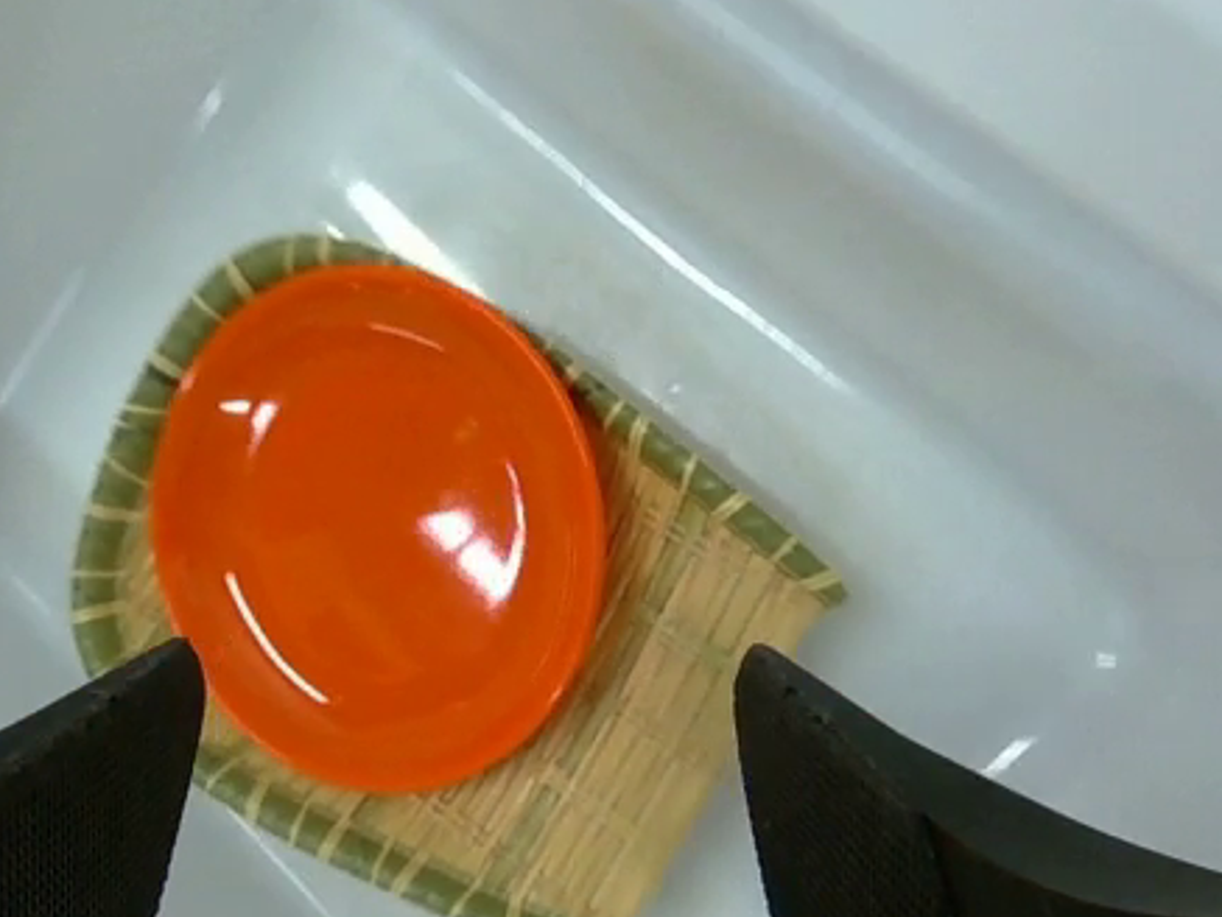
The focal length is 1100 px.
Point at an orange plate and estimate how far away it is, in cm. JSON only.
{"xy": [381, 546], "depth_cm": 31.7}
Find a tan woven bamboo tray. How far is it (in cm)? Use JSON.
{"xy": [543, 854], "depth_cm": 30.4}
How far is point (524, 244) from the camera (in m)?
0.330
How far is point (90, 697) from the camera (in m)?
0.120
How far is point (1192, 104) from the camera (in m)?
0.273
